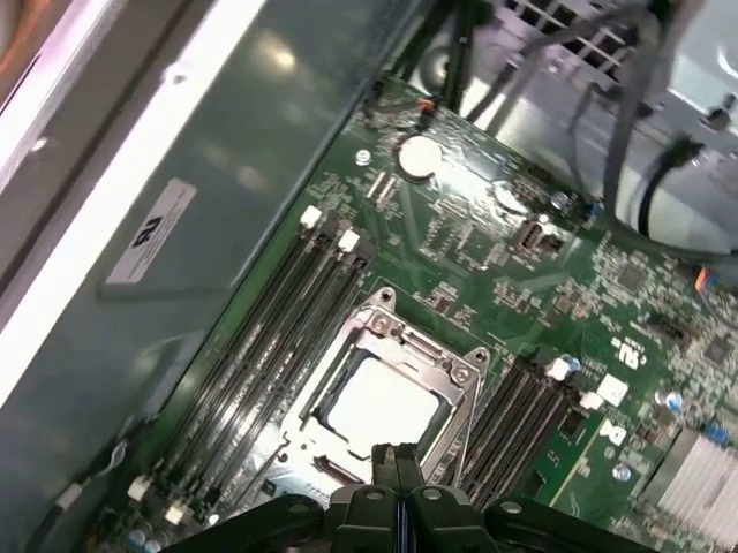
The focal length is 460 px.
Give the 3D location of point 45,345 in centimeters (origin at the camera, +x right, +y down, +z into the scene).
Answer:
(-5.4, 1.1, 7.6)

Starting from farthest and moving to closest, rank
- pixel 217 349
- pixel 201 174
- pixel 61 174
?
pixel 217 349
pixel 201 174
pixel 61 174

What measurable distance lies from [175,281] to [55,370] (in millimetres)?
46

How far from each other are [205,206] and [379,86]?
0.426ft

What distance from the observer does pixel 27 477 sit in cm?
13.6

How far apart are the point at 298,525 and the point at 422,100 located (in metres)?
0.179

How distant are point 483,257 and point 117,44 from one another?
0.186 metres

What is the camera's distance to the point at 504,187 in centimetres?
23.0

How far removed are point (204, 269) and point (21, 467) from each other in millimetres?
80

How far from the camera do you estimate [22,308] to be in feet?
0.244

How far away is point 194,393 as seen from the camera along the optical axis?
0.224 meters

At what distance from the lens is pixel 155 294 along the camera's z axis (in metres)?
0.139

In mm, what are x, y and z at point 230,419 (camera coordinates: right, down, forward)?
(-67, 67, 224)

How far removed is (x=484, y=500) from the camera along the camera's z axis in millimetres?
224

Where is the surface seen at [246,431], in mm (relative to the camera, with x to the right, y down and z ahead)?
(-60, 73, 224)

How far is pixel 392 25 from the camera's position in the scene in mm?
210

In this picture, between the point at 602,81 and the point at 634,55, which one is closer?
the point at 634,55

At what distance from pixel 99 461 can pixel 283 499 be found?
13.3cm

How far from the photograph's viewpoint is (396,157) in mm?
228

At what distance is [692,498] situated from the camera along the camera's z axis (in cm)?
22.0

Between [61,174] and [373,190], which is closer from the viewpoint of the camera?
[61,174]

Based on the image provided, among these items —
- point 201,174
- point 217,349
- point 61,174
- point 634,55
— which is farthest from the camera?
point 217,349
